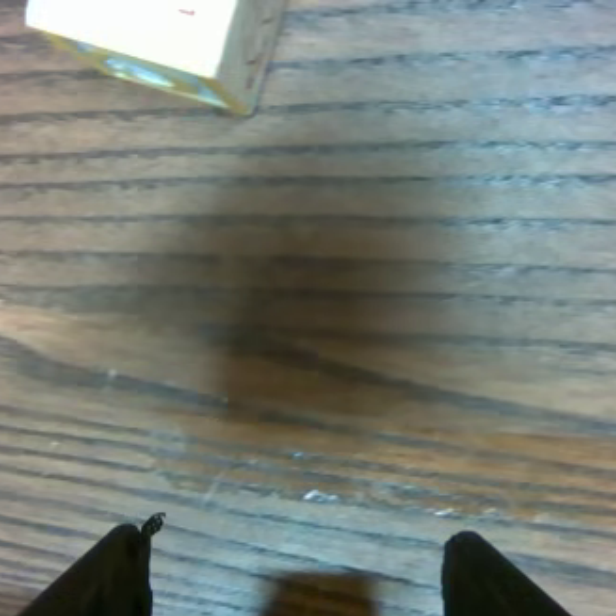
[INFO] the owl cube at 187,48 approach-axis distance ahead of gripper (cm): 2.2
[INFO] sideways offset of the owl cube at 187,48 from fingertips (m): 0.018 left
